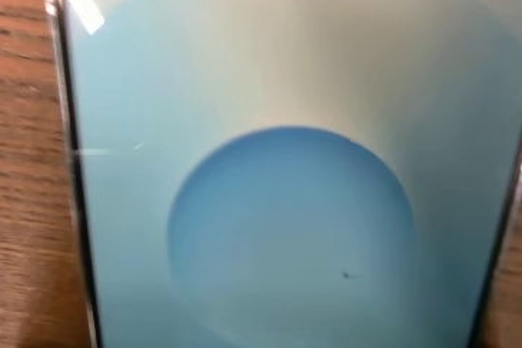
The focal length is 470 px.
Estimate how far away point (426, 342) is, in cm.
9.4
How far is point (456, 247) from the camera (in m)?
0.086
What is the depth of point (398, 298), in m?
0.089
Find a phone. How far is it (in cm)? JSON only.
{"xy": [305, 95], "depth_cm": 7.5}
